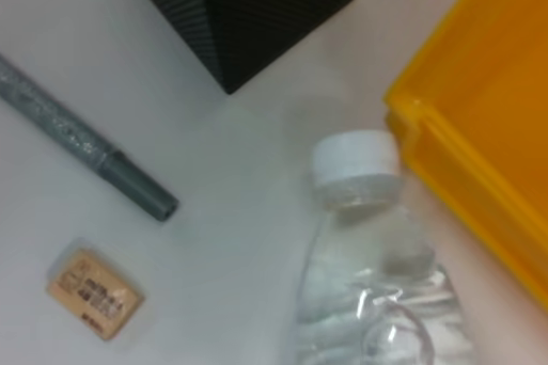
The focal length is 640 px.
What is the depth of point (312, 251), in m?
0.243
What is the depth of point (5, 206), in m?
0.273
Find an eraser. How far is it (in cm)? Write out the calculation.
Position in the image: (94, 291)
Opposite edges: (73, 314), (113, 267)
Apparent size = sqrt((113 - 73)^2 + (314 - 267)^2) = 62 px
Actual size: about 2.4 cm
Depth = focal length * actual size / apparent size = 640 * 2.4 / 62 = 24.8 cm
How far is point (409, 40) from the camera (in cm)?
28.0
